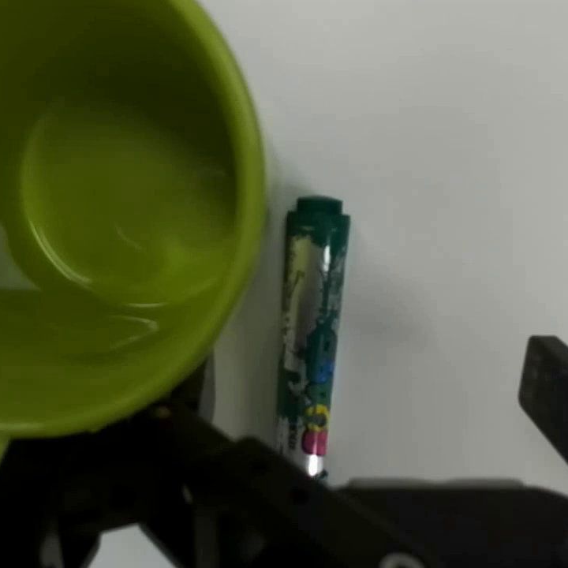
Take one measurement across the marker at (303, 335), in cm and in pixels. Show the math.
Physical span ≈ 1.7 cm
Opposite edges: (282, 333), (337, 339)
Apparent span = √((337 - 282)² + (339 - 333)²) = 55 px
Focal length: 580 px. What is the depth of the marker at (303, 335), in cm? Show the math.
Distance from the camera = focal length × physical span / apparent span = 580 × 1.7 / 55 = 17.9 cm
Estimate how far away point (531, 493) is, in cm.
9.5
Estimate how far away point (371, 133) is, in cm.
18.3
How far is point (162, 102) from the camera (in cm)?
17.4
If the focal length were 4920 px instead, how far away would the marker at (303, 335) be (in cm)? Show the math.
Distance from the camera = focal length × physical span / apparent span = 4920 × 1.7 / 55 = 152.1 cm
